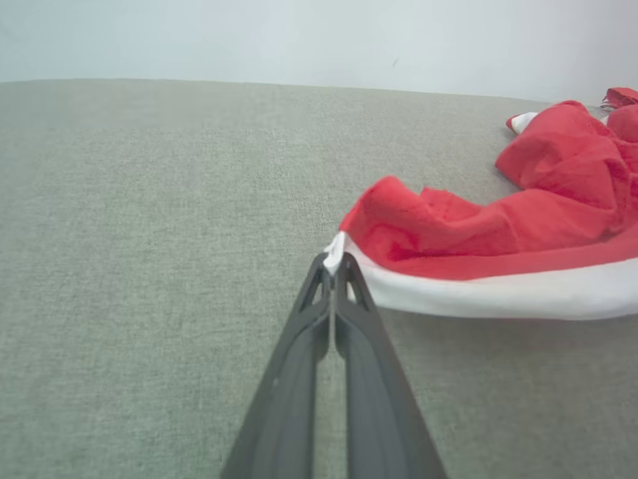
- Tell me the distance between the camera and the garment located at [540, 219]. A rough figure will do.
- approx. 17 cm
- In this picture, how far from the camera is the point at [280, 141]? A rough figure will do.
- approx. 26 cm
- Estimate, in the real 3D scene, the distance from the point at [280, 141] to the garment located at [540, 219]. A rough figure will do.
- approx. 19 cm
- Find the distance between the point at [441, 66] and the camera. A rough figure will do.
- approx. 61 cm
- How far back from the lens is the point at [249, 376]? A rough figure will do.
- approx. 14 cm
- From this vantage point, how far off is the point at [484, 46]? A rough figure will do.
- approx. 60 cm
